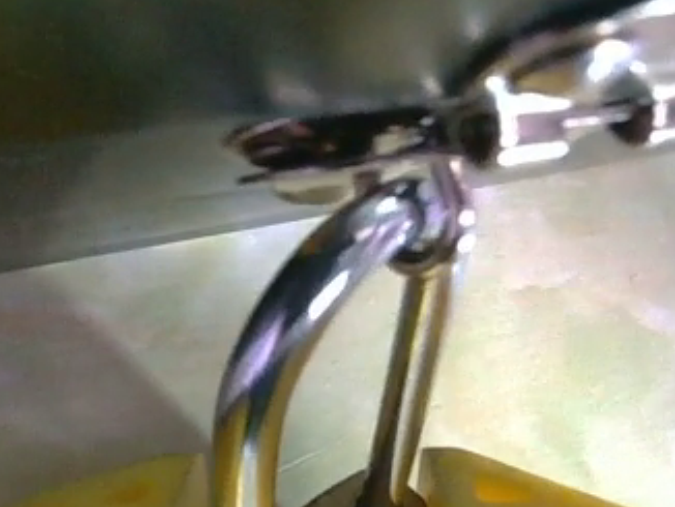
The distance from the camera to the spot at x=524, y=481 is 84mm.
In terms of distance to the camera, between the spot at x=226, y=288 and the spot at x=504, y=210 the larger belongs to the spot at x=504, y=210.
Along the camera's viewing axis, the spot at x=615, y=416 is 138mm out.
